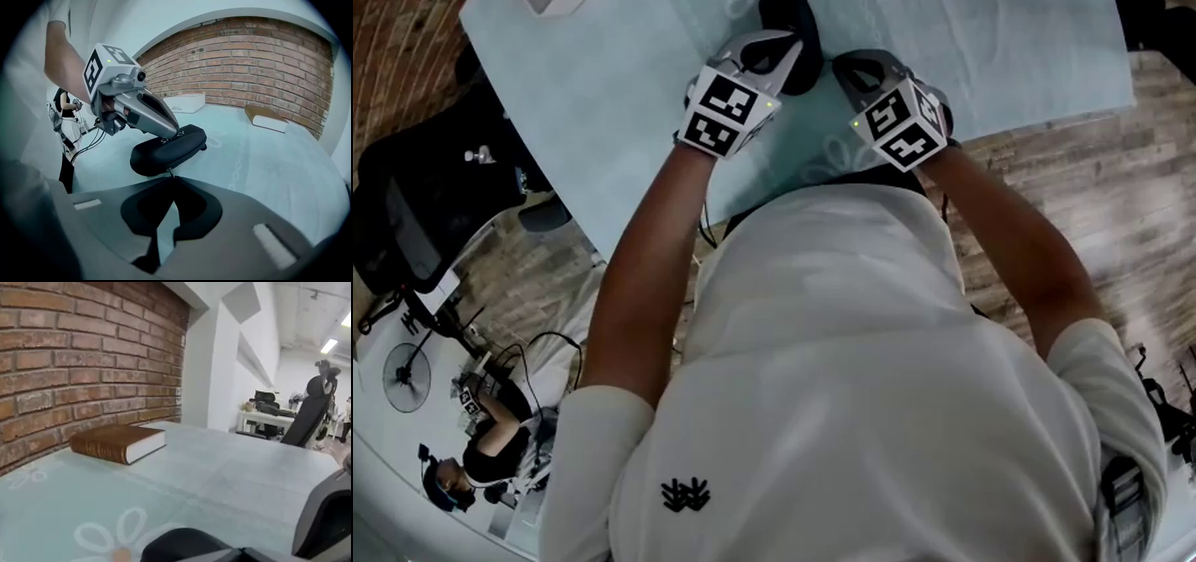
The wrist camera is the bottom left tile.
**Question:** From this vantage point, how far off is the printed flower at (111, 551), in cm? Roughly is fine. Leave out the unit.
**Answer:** 15

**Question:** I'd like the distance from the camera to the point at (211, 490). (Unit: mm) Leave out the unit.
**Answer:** 257

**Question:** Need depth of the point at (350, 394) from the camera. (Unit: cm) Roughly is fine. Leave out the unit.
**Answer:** 342

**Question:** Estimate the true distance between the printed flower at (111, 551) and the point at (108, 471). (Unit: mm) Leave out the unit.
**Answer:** 211

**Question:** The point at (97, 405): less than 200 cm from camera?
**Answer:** yep

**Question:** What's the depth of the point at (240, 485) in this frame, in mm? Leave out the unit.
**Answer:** 266

